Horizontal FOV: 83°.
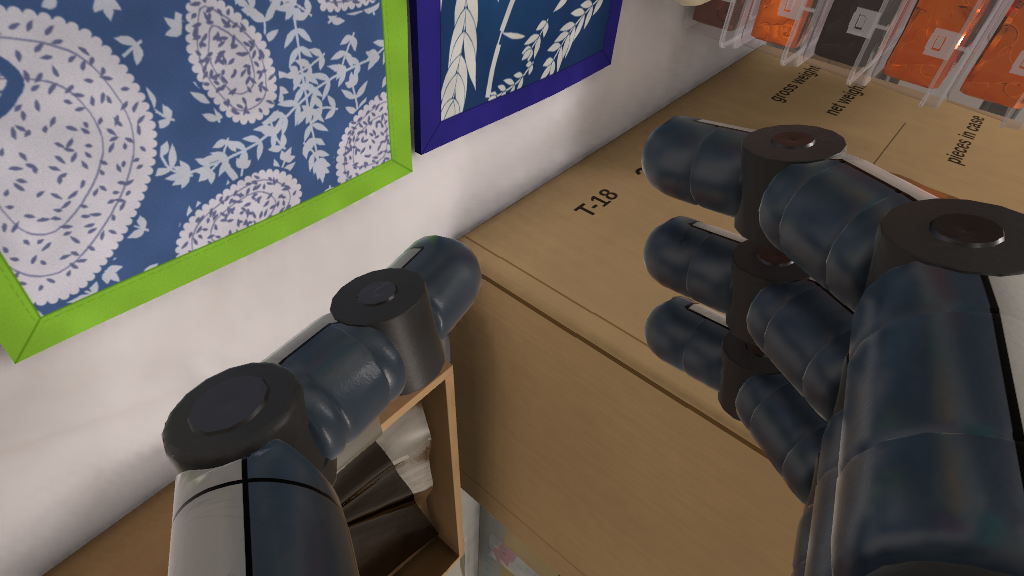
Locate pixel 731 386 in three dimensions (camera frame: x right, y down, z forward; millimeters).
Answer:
(48, 21, 125)

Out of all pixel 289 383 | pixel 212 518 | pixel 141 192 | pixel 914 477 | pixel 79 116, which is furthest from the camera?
pixel 141 192

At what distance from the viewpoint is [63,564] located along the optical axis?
0.711 ft

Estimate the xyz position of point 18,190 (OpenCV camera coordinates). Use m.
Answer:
(-0.126, -0.025, 0.147)

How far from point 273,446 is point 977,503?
0.270 ft

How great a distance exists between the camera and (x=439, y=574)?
0.445 m

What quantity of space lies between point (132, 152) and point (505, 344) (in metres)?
0.199

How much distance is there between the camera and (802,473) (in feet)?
0.336

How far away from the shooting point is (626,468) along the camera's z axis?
0.990 ft

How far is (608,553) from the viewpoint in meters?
0.364

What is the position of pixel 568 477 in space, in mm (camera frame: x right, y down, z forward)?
(34, 115, 348)

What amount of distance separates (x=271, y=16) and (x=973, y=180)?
17.22 inches

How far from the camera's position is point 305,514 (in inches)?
3.03

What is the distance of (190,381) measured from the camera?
0.724ft

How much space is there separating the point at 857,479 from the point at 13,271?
0.640 ft

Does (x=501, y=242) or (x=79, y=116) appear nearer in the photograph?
(x=79, y=116)

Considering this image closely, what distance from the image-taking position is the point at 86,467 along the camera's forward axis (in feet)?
0.675

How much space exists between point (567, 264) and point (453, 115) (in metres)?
0.096

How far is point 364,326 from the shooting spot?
108 mm

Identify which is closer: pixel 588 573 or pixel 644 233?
pixel 644 233

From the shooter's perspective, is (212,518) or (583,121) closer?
(212,518)

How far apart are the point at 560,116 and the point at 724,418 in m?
0.194

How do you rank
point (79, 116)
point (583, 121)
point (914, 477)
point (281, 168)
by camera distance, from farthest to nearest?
1. point (583, 121)
2. point (281, 168)
3. point (79, 116)
4. point (914, 477)
